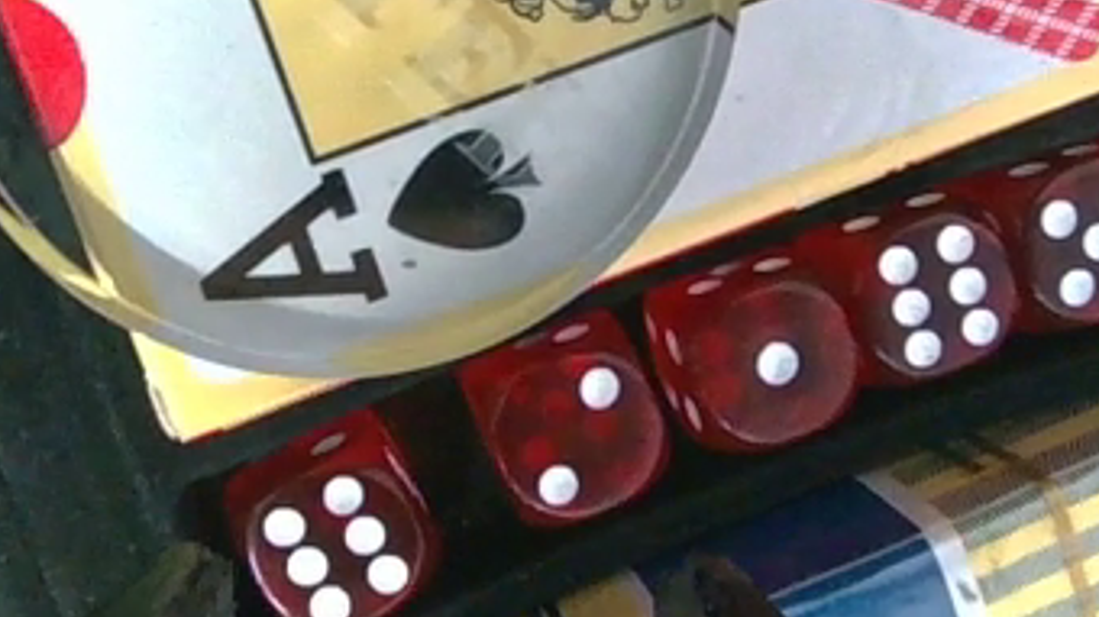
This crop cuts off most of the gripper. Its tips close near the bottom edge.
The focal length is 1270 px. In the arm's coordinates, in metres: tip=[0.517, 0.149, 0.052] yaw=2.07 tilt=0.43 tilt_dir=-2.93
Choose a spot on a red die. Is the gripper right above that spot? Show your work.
Red die: pixel (560, 398)
Where the gripper would land: (434, 512)
Error right in the image ≈ 0.012 m
Error up in the image ≈ 0.009 m
Image right, in the arm's axes = (cos(yaw), sin(yaw)) = (cos(2.07), sin(2.07)) = (-0.479, 0.878)
Image up, in the arm's axes = (-sin(yaw), cos(yaw)) = (-0.878, -0.479)
Move = error right * image right + error up * image up = 0.012 * (-0.479, 0.878) + 0.009 * (-0.878, -0.479) = (-0.014, 0.006) m
New position = tip + move = (0.517, 0.149) + (-0.014, 0.006) = (0.503, 0.155) m
Length of the move = sqrt((-0.014)^2 + 0.006^2) = 0.015 m
Lined up (within 0.02 m)? 0.015 < 0.02, so yes
